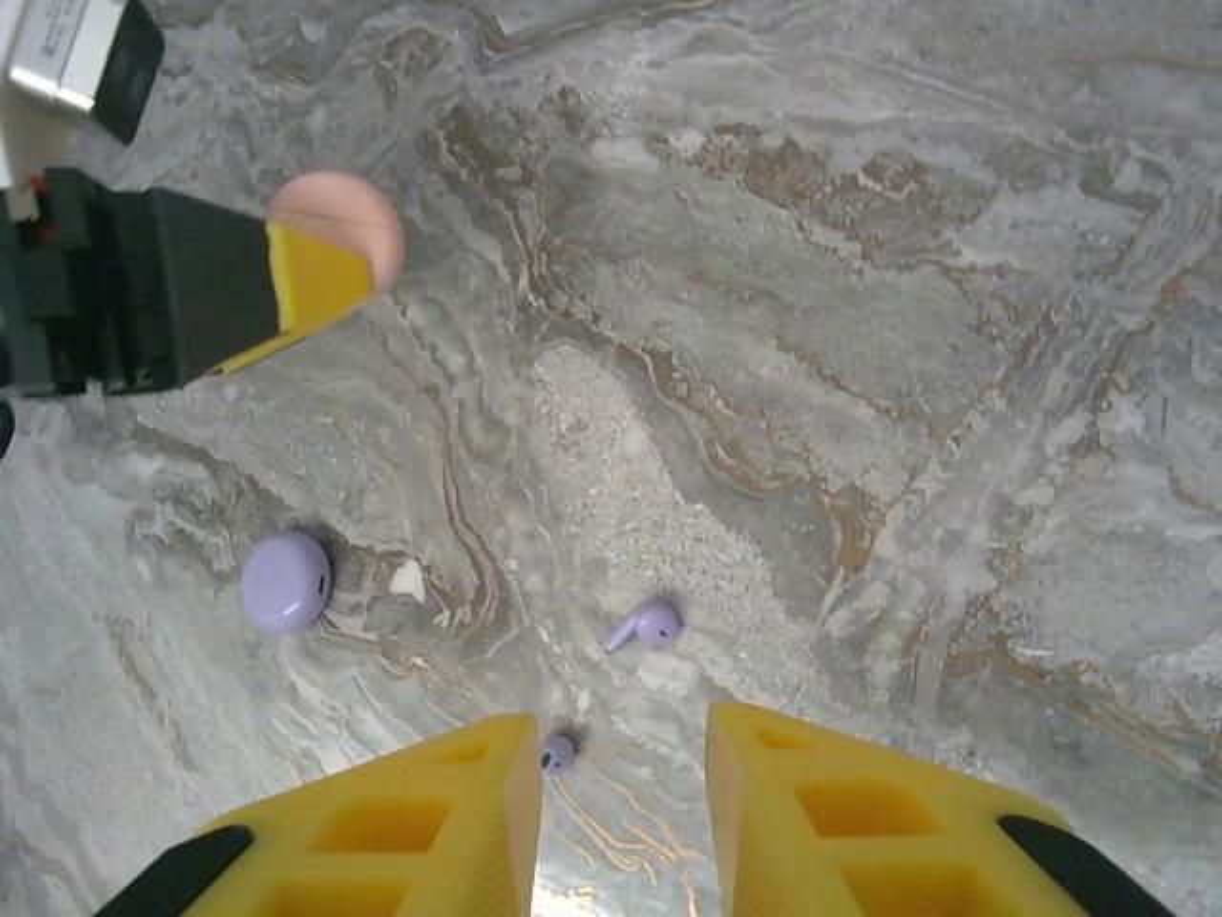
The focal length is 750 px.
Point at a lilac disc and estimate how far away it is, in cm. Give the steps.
Pixel: (289, 583)
Edge pixels: (286, 532), (286, 631)
Size in pixels = 631 - 532 = 99 px
True size ~ 4.7 cm
Depth = focal length * true size / size in pixels = 750 * 4.7 / 99 = 35.6 cm
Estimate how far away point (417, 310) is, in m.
0.378
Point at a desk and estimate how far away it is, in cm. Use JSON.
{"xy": [955, 383], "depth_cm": 25.8}
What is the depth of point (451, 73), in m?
0.401
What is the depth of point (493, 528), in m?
0.331
